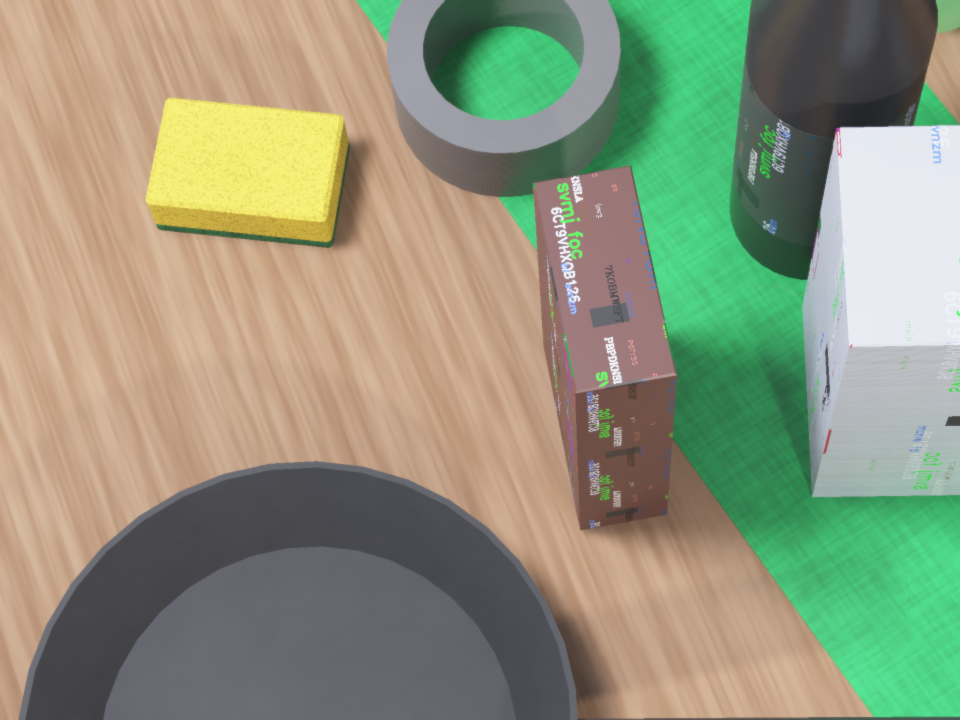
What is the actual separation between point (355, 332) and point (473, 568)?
139 millimetres

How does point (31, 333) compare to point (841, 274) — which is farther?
point (31, 333)

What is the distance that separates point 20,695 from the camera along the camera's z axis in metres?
1.11

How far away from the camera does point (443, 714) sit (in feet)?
3.59

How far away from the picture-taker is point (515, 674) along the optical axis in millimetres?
1092

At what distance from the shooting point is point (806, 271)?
3.790 ft

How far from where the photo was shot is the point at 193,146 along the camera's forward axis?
3.840ft

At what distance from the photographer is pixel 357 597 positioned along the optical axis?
43.95 inches

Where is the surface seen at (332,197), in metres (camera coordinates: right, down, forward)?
(-0.069, -0.077, 1.165)

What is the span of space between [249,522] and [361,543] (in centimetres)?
5.2

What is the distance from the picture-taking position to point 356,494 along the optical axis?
1.10m

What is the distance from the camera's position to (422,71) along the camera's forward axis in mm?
1161

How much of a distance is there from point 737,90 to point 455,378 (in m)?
0.20

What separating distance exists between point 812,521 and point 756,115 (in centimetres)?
19.4

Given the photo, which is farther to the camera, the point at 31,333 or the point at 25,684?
the point at 31,333

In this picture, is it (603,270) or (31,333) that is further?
(31,333)

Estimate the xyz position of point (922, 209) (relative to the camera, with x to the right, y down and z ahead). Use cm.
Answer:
(17.4, -5.9, 97.1)
